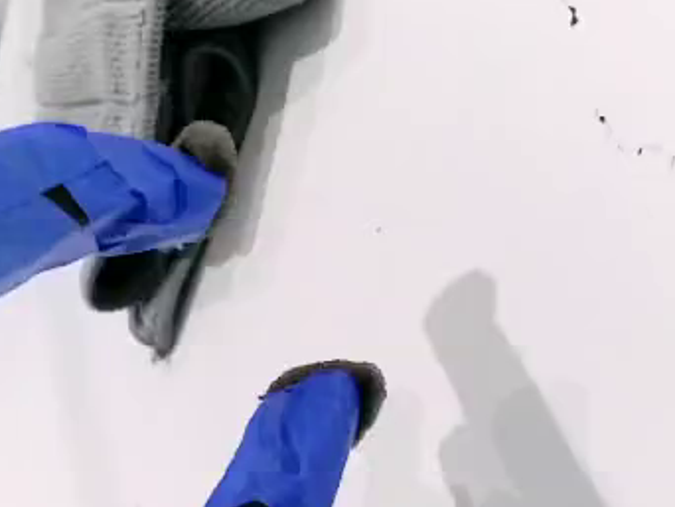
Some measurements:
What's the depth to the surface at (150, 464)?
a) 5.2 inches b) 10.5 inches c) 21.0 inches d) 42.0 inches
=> b
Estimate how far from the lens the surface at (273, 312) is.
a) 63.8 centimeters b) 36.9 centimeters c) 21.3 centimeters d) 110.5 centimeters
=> c
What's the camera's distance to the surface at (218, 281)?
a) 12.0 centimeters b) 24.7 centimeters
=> b
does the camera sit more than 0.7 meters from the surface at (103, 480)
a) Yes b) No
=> b
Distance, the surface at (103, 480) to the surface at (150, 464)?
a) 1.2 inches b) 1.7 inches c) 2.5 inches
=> b
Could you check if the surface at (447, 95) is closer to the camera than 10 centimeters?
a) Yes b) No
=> b
